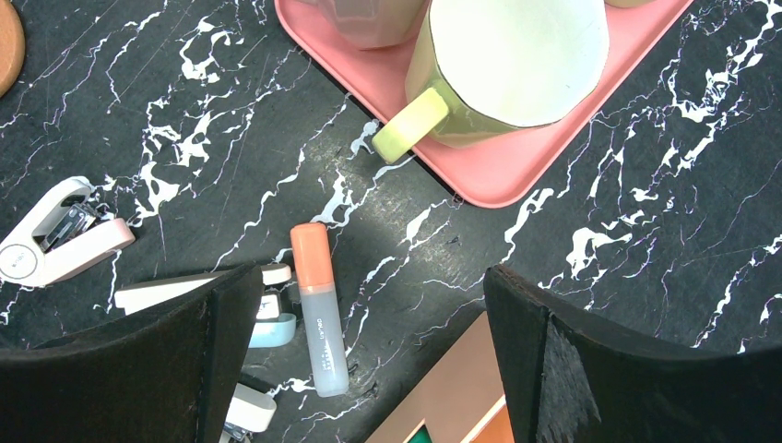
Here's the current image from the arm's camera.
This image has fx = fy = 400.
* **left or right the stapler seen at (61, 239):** Left
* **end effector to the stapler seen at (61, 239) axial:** 0.07 meters
